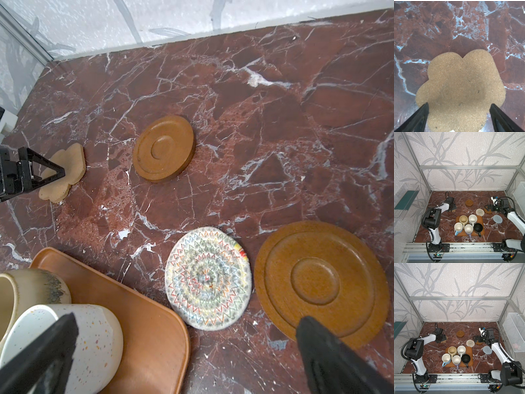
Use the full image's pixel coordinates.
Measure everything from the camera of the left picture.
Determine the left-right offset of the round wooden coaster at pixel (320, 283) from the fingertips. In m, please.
Maybe 0.133 meters to the right.
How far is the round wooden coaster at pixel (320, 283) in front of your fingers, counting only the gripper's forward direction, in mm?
92 millimeters.
